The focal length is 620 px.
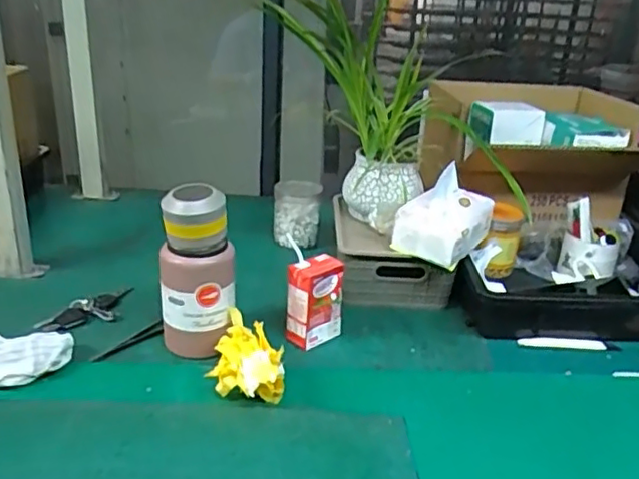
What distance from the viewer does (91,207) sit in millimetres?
1174

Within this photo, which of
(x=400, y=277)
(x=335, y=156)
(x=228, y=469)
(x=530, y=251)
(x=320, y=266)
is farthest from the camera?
(x=335, y=156)

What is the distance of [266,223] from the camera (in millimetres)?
1127

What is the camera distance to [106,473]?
0.578 metres

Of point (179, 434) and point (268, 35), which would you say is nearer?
point (179, 434)

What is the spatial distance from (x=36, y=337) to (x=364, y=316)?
0.420 metres

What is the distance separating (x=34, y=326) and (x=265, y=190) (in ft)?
2.136

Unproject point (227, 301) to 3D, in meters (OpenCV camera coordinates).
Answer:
(-0.110, 0.073, 0.739)

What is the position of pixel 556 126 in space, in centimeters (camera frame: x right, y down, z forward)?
(41.6, -19.8, 107.9)

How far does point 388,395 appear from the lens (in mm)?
704

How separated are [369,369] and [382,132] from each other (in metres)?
0.336

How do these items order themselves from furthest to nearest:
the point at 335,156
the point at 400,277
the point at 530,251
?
the point at 335,156
the point at 530,251
the point at 400,277

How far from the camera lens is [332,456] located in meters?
0.614

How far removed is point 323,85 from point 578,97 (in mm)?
1330

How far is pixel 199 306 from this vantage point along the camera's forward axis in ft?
2.373

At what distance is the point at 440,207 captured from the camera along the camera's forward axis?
836mm

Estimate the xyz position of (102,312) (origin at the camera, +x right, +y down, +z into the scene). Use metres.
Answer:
(-0.286, 0.096, 0.822)

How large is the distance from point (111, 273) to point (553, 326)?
61.9 centimetres

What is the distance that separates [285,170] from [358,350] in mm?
616

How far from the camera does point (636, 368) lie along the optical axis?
0.782 meters

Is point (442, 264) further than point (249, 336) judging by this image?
Yes

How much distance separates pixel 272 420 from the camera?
25.78 inches

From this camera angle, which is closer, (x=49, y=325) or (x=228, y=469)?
(x=228, y=469)
